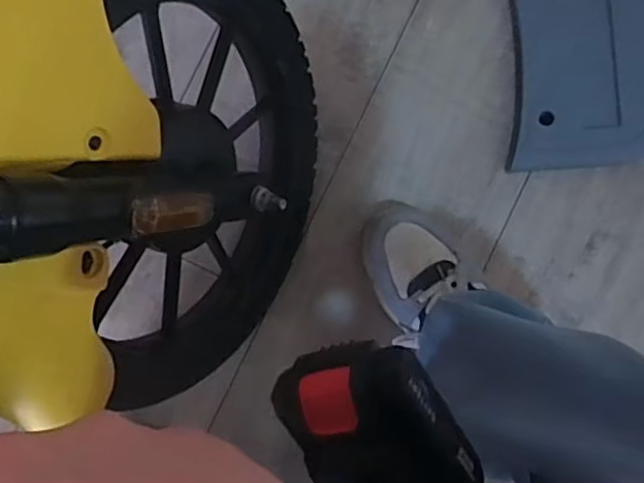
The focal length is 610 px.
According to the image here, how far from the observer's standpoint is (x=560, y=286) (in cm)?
68.4

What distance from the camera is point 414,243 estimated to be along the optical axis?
639mm

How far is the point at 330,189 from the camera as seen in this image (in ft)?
2.310

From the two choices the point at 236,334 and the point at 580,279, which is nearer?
the point at 236,334

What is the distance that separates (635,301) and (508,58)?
30.6 centimetres

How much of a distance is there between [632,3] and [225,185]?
48.7cm

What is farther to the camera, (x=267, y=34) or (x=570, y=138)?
(x=570, y=138)

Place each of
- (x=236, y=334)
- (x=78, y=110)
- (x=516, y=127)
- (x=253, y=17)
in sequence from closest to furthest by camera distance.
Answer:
1. (x=78, y=110)
2. (x=253, y=17)
3. (x=236, y=334)
4. (x=516, y=127)

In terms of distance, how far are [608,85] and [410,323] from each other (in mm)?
335

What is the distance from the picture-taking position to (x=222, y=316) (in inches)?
24.23

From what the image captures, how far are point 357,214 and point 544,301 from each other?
9.00 inches

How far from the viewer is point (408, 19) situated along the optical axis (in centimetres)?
69.8

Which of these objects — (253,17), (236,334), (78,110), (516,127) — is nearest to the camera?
(78,110)

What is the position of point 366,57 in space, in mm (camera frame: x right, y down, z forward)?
(52, -213, 701)

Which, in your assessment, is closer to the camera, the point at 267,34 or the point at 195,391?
the point at 267,34

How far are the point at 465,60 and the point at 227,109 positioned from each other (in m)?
0.278

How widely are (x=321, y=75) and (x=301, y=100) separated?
110mm

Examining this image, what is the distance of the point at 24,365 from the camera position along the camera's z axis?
1.256ft

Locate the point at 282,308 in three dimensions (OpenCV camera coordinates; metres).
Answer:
(-0.046, 0.076, 0.704)

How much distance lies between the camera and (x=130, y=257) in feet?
1.624

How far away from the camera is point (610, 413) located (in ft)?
1.049

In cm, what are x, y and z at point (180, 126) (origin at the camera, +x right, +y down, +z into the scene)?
(-11.5, -9.3, 49.3)

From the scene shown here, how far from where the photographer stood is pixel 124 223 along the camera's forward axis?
355mm
